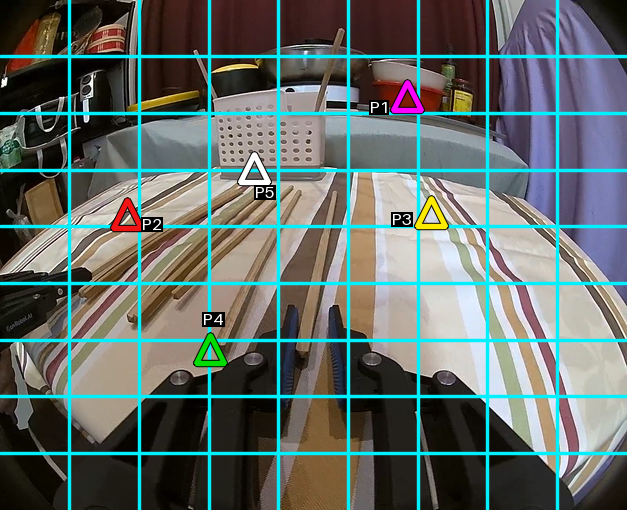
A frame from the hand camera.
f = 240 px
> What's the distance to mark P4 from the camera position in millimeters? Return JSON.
{"result_mm": 113}
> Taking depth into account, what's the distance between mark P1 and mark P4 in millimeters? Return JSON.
{"result_mm": 651}
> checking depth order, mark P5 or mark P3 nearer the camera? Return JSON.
{"result": "mark P3"}
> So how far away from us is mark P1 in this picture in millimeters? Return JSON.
{"result_mm": 485}
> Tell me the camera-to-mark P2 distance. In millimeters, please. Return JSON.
{"result_mm": 274}
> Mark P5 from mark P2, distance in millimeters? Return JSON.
{"result_mm": 219}
